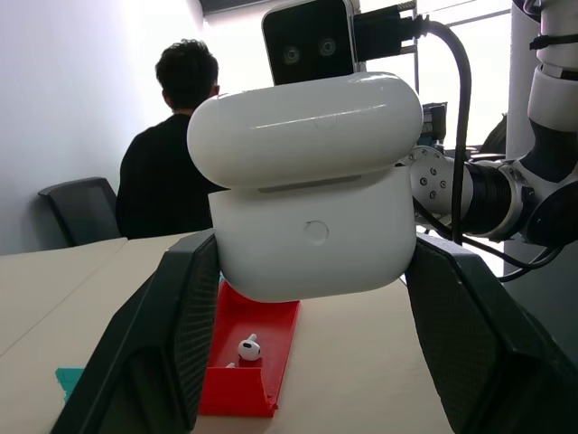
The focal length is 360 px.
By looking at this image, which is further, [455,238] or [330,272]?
[455,238]

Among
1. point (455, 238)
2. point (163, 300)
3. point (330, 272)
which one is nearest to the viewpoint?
point (163, 300)

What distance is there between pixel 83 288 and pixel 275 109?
53.2cm

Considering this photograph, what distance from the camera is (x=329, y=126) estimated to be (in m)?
0.076

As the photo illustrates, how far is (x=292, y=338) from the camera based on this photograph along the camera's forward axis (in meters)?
0.313

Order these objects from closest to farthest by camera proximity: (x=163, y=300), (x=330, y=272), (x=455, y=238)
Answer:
1. (x=163, y=300)
2. (x=330, y=272)
3. (x=455, y=238)

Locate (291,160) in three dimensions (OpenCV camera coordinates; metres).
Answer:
(0.001, -0.013, 0.078)

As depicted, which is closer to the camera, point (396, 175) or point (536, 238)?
point (396, 175)

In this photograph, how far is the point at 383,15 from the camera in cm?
15.7

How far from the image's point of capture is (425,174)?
0.242 m

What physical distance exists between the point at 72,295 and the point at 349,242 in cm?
51.9

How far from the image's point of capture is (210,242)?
89 mm

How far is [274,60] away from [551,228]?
0.800 feet

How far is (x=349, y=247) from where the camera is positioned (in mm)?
85

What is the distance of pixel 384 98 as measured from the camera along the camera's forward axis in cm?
7.6

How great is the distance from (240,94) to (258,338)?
269 millimetres

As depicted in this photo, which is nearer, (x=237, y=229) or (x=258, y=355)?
(x=237, y=229)

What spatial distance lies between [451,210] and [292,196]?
0.194 metres

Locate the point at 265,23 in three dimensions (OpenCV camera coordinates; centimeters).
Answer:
(-1.1, -9.1, 16.5)

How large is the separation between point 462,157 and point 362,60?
0.087 meters

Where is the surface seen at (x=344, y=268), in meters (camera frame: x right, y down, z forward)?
(0.014, 0.012, 0.086)

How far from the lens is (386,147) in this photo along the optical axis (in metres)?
0.078

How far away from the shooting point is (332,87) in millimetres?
79
